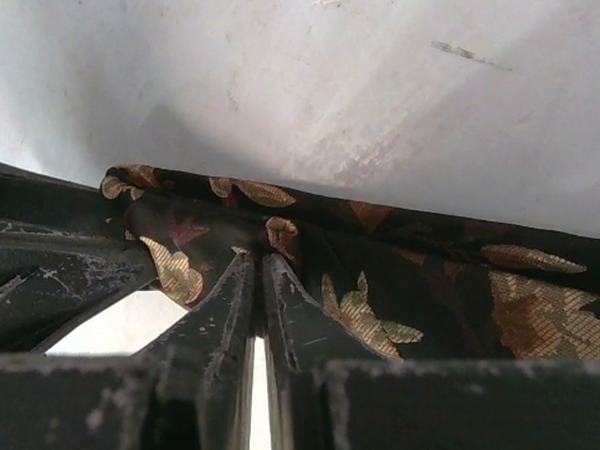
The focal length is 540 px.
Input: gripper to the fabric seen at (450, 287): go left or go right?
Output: right
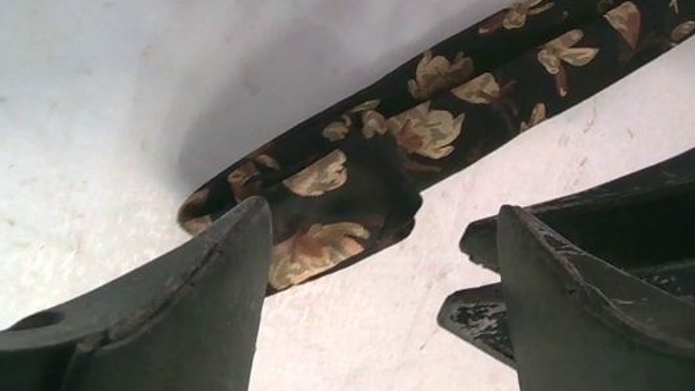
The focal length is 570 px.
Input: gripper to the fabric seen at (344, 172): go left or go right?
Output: left
